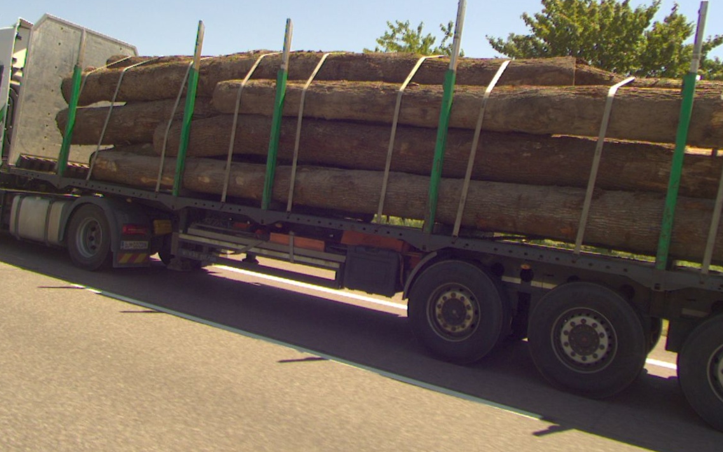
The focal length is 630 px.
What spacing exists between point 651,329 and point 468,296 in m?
1.81

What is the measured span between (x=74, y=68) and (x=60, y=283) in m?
3.89

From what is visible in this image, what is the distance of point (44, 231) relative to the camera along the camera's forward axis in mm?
9875

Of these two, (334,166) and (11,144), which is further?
(11,144)

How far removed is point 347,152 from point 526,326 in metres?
2.79

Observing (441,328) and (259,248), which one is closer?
(259,248)

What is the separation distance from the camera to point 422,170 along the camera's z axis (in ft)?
23.3

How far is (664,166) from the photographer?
5.99 meters

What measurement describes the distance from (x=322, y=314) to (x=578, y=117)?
13.4 feet

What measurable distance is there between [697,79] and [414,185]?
121 inches

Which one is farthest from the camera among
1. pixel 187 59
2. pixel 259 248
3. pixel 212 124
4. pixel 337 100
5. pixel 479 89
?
pixel 187 59

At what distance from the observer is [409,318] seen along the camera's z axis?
898cm

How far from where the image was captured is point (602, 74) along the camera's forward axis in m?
6.39

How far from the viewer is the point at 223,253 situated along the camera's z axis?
26.6ft

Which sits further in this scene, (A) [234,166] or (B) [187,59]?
(B) [187,59]

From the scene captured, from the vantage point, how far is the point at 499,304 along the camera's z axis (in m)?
6.43

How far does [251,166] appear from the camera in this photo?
26.6ft

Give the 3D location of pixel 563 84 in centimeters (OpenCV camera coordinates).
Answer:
(203, -138, 635)

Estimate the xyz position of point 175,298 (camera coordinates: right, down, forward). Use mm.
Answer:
(-2412, 903, 8090)

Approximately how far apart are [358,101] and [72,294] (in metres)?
4.03

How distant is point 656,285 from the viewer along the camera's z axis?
6209 millimetres

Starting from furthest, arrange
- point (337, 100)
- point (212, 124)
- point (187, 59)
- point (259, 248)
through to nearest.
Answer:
point (187, 59) > point (212, 124) > point (259, 248) > point (337, 100)

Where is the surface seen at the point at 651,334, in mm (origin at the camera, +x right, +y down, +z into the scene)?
(2599, 932, 5773)
